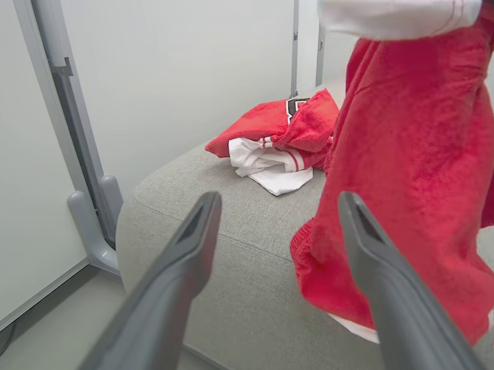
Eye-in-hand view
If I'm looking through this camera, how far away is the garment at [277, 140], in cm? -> I'd estimate 41.2 cm.
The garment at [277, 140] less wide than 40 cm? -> yes
